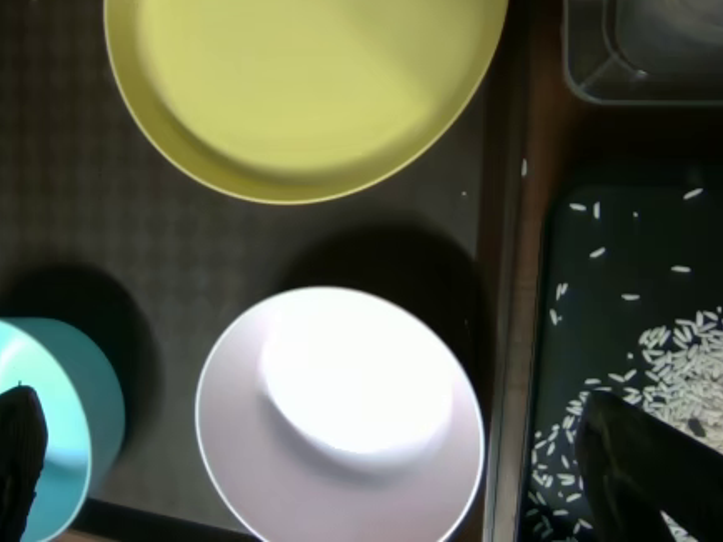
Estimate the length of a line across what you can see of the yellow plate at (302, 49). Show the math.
Actual size ≈ 17.2 cm
Opposite edges: (114, 72), (483, 72)
Size in pixels = 483 - 114 = 369 px
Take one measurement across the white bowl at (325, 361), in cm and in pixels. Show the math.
Actual size ≈ 11.7 cm
Opposite edges: (197, 415), (478, 415)
Size in pixels = 478 - 197 = 281 px
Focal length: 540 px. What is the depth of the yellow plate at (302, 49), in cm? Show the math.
Depth = focal length · actual size / size in pixels = 540 · 17.2 / 369 = 25.2 cm
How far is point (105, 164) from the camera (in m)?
0.291
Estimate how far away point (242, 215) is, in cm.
27.1
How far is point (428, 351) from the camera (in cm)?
23.2
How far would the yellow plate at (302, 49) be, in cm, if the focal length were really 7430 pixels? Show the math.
Depth = focal length · actual size / size in pixels = 7430 · 17.2 / 369 = 346.3 cm
